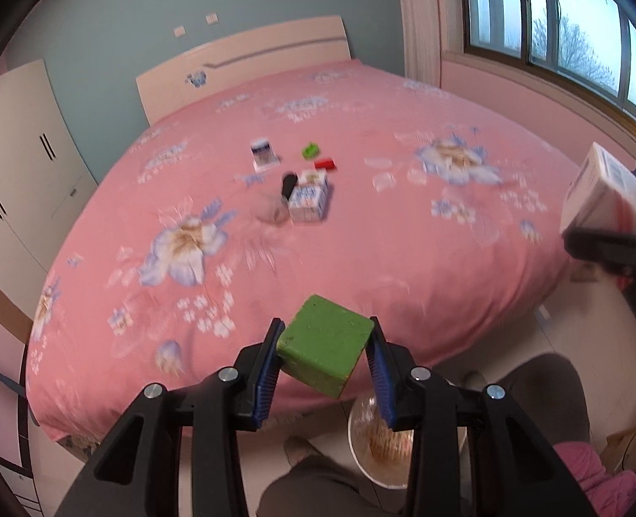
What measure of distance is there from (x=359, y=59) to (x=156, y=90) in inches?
68.83

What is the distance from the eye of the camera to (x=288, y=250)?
38.8cm

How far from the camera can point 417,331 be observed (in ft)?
1.052

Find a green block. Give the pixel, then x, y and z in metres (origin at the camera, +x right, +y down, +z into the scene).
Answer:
(326, 351), at (0.003, 0.034, 0.090)

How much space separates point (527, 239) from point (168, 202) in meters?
0.792

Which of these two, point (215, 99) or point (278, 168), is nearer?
point (278, 168)

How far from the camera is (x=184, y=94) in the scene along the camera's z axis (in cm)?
158.1

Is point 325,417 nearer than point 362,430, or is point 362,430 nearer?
point 362,430

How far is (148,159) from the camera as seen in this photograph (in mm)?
943

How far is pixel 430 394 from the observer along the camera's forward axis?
0.064 metres

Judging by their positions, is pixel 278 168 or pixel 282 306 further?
pixel 278 168

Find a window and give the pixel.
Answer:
(577, 37)

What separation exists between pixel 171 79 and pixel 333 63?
1.329 m

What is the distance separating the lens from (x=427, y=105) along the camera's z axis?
0.761m

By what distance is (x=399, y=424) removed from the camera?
62 millimetres

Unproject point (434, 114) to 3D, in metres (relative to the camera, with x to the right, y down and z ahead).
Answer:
(0.376, -0.473, 0.687)

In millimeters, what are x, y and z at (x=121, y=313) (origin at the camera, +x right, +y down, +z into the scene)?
(-361, 98, 362)

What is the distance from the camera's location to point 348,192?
0.467 meters

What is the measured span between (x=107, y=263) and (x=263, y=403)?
641 mm
